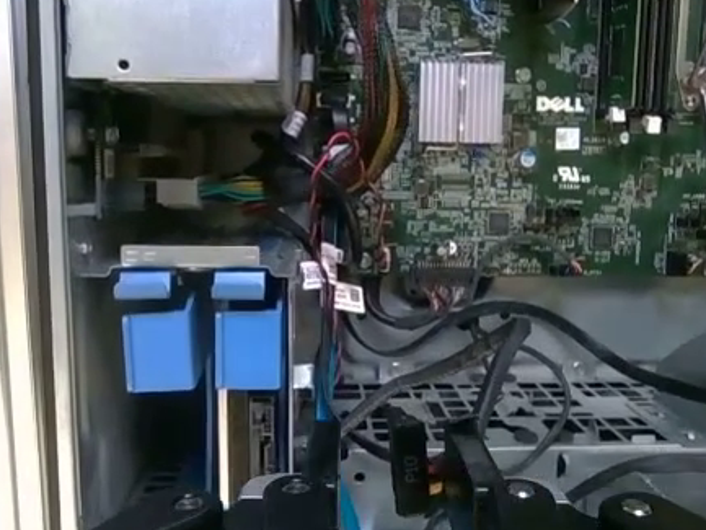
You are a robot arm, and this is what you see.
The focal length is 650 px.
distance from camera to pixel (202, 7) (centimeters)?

18.4 centimeters from the camera.

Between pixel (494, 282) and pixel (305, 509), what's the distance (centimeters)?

Somewhere around 27.5 centimeters.

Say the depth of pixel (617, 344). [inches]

15.0 inches or so.

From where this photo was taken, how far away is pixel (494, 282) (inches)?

14.4 inches from the camera.

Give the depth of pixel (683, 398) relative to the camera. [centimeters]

30.9 centimeters.

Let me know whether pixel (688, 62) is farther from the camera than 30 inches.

no

